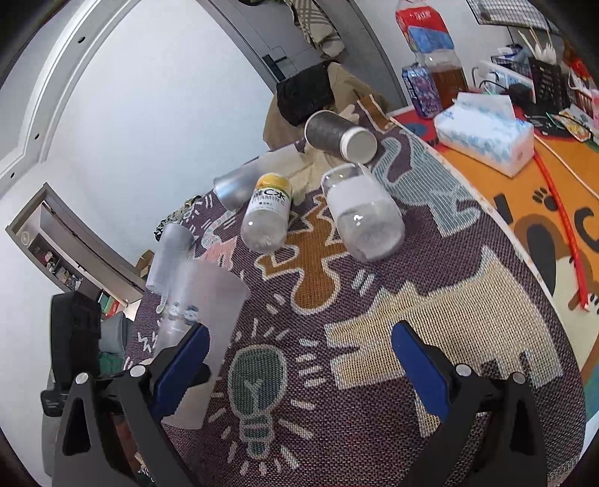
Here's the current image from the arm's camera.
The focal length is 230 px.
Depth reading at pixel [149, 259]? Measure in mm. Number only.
2457
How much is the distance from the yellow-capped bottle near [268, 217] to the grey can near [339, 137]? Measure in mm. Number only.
180
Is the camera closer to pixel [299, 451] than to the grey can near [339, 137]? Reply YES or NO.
YES
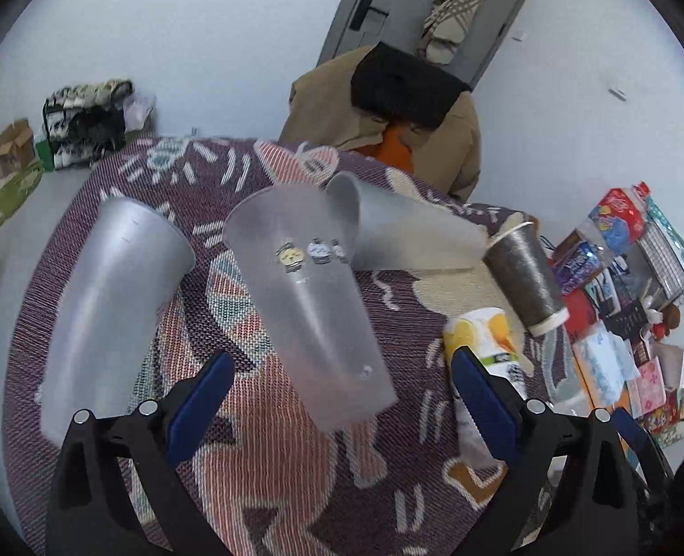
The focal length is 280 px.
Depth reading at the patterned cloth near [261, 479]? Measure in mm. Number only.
141
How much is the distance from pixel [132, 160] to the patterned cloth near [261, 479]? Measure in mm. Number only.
318
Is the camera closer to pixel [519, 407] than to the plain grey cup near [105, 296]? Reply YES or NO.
YES
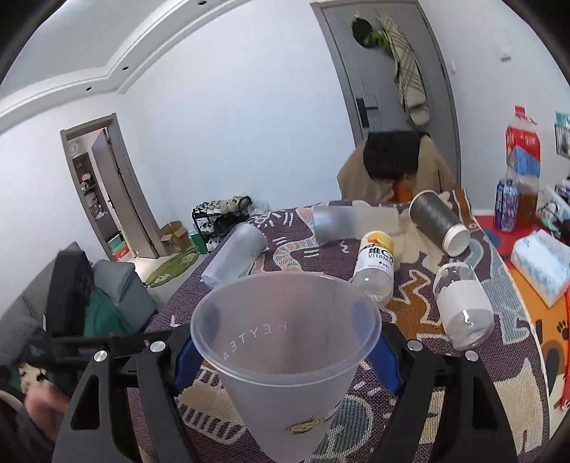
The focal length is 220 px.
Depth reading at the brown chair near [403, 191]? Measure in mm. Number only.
869
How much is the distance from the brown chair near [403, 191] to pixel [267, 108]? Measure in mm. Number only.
1321
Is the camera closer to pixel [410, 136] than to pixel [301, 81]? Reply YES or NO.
YES
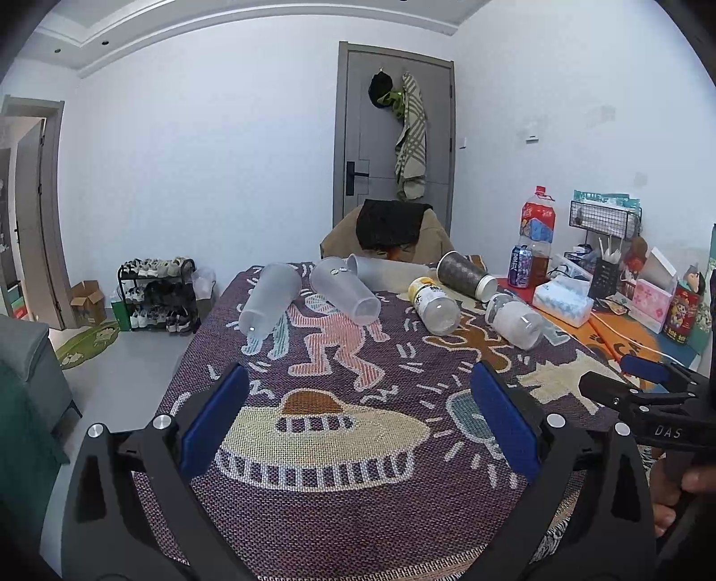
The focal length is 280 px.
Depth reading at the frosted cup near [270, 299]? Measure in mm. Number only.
449
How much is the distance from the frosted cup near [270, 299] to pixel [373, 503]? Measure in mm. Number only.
353
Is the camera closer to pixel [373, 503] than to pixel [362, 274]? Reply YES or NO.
YES
